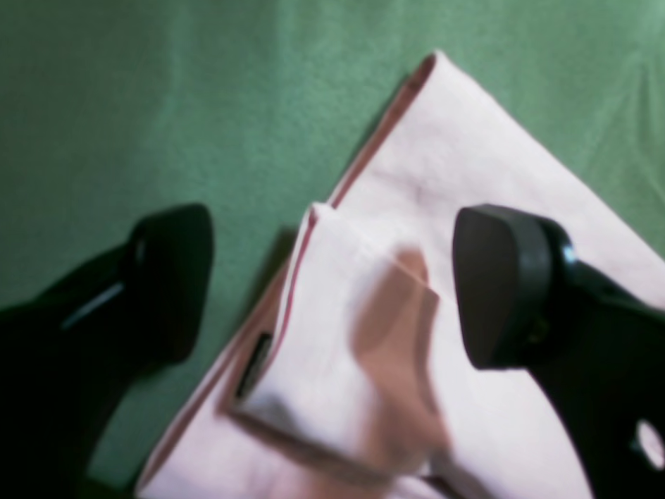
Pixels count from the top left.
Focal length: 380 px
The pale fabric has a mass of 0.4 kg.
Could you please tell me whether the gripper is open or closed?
It is open.

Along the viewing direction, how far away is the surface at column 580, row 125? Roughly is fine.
About 16 centimeters

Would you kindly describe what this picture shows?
Two black gripper fingers are held apart over a pale pinkish-white piece of fabric with a folded-over part, lying on a green surface.

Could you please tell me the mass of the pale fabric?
0.4 kg

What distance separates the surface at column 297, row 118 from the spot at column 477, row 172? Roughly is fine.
About 7 centimeters

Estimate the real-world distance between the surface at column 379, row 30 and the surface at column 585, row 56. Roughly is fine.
About 9 centimeters

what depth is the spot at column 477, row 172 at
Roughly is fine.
About 14 centimeters

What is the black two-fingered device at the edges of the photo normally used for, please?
It is normally used for grasping and holding objects.

